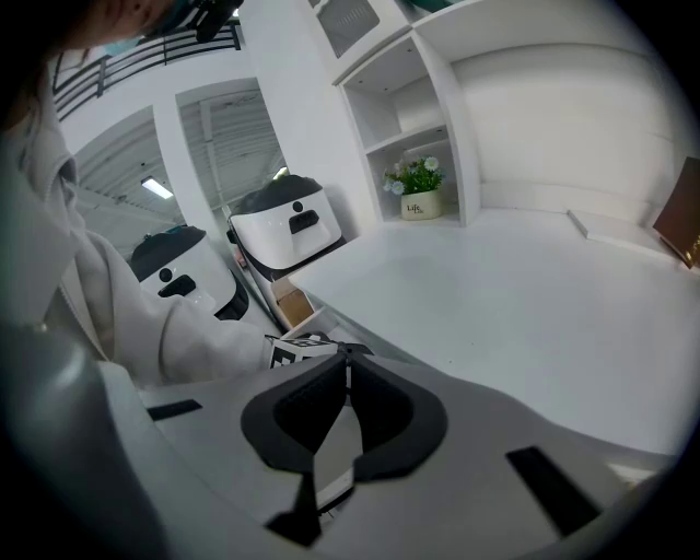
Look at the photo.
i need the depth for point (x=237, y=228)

approximately 74.5 centimetres

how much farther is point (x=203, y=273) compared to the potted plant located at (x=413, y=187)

approximately 14.9 centimetres

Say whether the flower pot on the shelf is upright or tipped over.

Upright

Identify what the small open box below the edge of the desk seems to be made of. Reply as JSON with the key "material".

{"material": "cardboard"}

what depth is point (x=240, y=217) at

approximately 69.8 centimetres

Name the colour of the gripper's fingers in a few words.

Black

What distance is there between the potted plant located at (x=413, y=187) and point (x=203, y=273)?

approximately 85.2 centimetres

